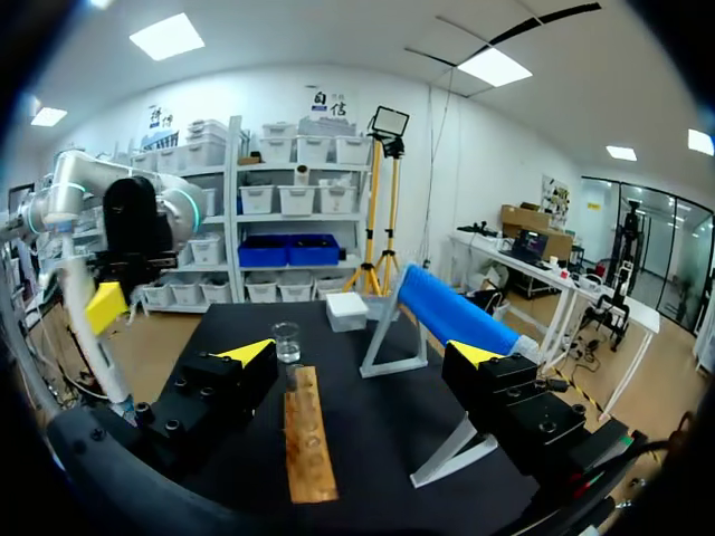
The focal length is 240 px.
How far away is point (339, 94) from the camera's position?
2.041 meters

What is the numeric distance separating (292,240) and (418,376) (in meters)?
1.976

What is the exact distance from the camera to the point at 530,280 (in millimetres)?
2553

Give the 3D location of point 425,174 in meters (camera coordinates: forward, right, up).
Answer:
(2.524, 0.720, 0.993)

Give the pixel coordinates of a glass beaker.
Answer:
(286, 341)

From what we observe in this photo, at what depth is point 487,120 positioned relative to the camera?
251.7cm

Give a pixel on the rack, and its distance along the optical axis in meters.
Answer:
(307,438), 0.248 meters

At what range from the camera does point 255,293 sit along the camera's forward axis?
1924mm

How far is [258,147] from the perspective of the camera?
2001mm

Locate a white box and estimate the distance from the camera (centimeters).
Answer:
(348, 310), 66.0 centimeters

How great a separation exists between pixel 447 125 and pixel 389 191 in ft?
3.931

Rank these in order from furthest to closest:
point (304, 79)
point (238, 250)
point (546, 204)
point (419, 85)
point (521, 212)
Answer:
1. point (546, 204)
2. point (521, 212)
3. point (419, 85)
4. point (304, 79)
5. point (238, 250)

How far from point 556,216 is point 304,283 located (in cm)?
459.3

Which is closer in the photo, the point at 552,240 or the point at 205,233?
the point at 205,233

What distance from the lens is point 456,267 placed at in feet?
9.605

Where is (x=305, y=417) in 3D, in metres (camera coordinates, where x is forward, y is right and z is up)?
(0.284, -0.084, -0.230)

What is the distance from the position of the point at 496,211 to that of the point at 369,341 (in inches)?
123.24

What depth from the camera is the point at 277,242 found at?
2148mm

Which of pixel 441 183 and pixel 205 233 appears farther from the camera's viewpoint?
pixel 441 183

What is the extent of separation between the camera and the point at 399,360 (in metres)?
0.546
